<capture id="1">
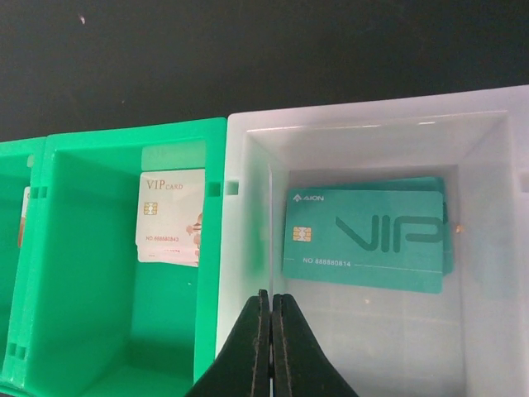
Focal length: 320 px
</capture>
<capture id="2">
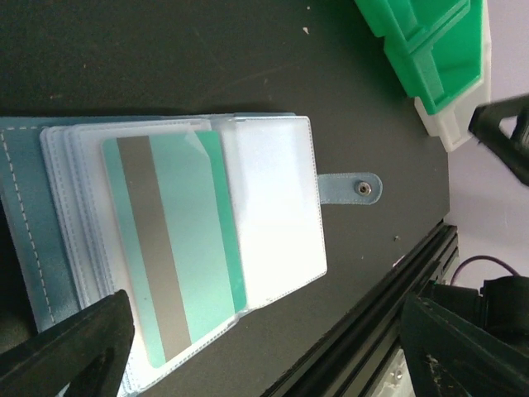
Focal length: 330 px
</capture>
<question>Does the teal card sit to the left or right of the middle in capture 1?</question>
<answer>Right.</answer>
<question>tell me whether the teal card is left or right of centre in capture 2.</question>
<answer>Left.</answer>
